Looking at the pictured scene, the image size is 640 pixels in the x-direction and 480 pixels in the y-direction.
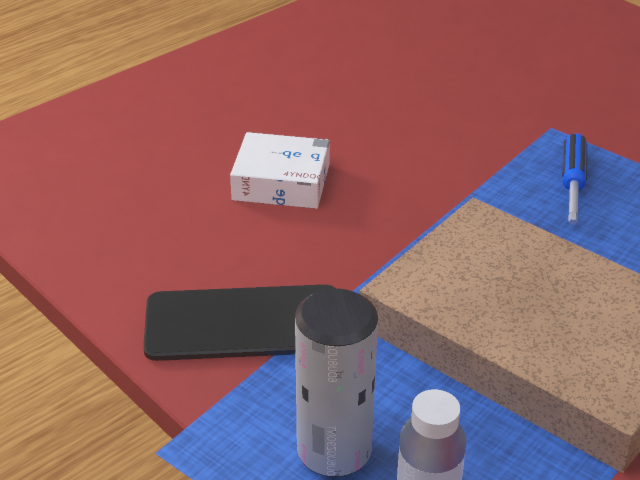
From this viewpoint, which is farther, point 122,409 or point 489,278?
point 122,409

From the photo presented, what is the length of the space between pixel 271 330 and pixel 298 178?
0.582ft

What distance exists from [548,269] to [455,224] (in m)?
0.090

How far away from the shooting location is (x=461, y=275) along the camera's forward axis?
90.6 cm

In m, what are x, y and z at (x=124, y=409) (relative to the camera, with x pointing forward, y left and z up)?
(1.994, 0.340, -0.295)

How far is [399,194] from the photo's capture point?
3.462 ft

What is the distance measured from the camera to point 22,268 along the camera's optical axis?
0.972 metres

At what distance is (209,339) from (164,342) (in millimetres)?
35

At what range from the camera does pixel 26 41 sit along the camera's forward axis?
300.7 cm

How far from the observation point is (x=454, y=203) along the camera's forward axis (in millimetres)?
1045

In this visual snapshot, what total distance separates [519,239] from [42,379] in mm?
1314

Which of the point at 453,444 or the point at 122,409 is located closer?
the point at 453,444

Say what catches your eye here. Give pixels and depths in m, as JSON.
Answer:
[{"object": "screwdriver", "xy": [574, 170], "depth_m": 1.049}, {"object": "phone", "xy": [223, 322], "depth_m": 0.907}]

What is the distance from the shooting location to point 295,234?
1.009 m

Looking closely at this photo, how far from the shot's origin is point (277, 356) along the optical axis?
2.919ft

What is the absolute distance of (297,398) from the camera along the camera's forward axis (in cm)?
77.1

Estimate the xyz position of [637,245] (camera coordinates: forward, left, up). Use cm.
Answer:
(99.7, -27.6, -0.5)
